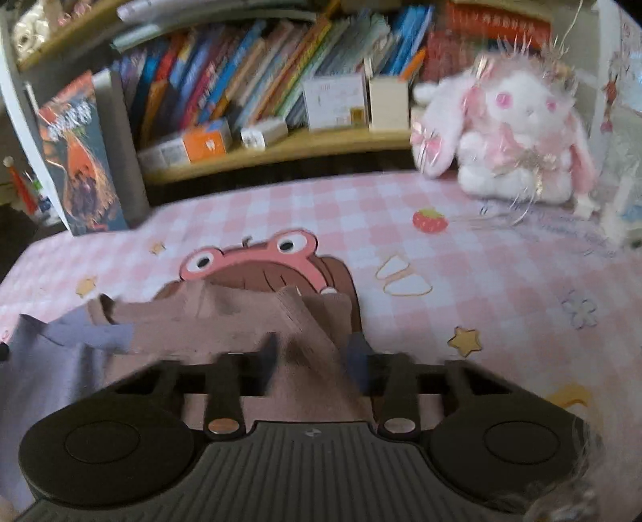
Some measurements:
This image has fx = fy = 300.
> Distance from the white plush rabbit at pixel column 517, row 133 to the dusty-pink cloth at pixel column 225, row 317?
0.330 m
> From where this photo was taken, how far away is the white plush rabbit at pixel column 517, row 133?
0.237 m
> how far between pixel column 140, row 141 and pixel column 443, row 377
0.501 m
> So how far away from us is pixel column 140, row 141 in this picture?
0.393 m
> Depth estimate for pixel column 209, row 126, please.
0.385 m
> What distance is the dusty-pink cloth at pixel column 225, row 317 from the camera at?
0.196 m
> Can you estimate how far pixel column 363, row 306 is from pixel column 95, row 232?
0.414 m
